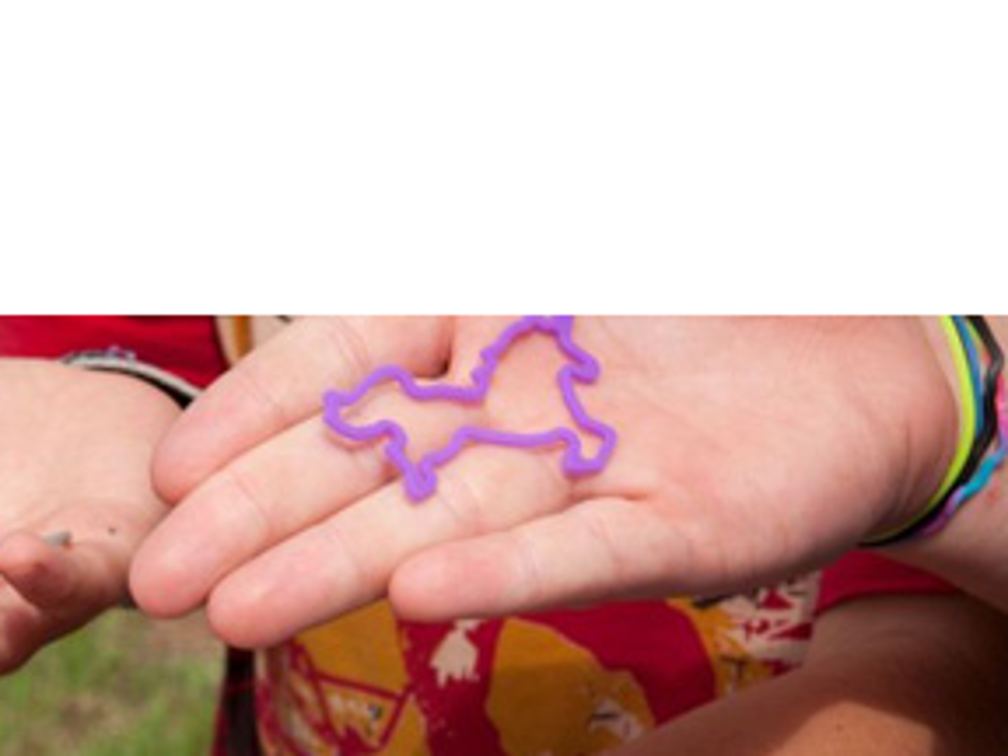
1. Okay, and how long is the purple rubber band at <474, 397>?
2 in
